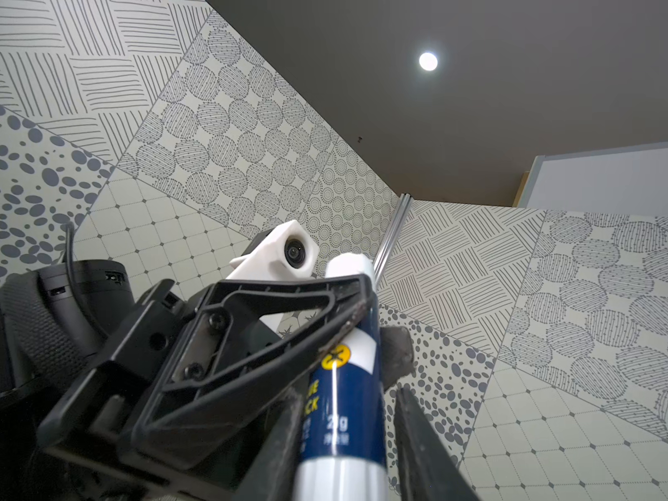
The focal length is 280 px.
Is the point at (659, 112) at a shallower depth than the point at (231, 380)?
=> no
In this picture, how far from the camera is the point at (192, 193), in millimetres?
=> 577 mm
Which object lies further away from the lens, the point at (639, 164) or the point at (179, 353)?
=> the point at (639, 164)
